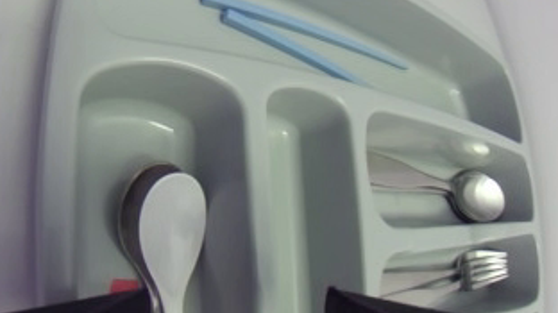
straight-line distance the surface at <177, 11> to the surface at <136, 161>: 79 mm
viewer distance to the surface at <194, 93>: 146 mm
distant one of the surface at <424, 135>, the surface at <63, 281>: the surface at <424, 135>
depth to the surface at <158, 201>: 137 mm
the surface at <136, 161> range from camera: 151 mm
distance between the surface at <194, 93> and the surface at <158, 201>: 41 mm
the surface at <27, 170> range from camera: 126 mm
